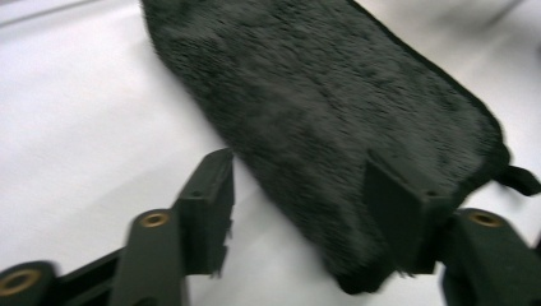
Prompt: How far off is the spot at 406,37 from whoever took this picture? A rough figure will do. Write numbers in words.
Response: twenty-three centimetres

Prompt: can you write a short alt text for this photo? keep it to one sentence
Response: a dark fuzzy cloth lies on a white surface in front of a black robot gripper.

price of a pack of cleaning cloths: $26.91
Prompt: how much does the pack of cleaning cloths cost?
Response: the pack of cleaning cloths costs $26.91.

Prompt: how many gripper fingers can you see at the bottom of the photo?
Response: two fingers

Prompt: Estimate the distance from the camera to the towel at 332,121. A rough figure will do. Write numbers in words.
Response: fifteen centimetres

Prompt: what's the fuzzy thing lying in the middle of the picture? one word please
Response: cloth

